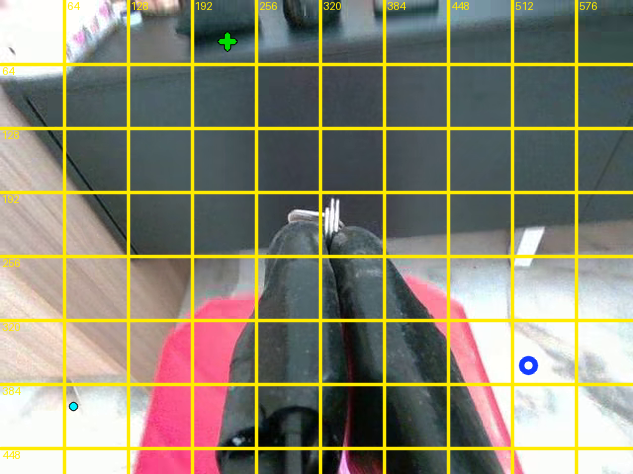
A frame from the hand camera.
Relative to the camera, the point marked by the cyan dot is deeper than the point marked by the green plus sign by 0.29 m.
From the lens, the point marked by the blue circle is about 0.72 m away.
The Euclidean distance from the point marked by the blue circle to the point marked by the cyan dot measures 0.86 m.
